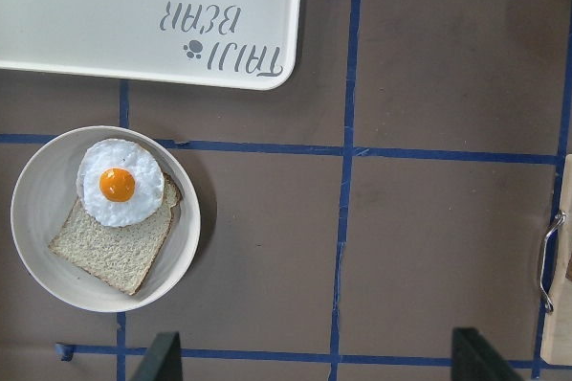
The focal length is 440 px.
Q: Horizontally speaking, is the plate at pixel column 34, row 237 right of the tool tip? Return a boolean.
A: False
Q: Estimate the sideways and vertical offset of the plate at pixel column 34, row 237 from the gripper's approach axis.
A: 27.7 centimetres left, then 4.1 centimetres down
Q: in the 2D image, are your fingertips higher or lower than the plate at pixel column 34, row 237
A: Lower
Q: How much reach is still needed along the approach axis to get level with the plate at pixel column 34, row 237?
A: 31.4 centimetres
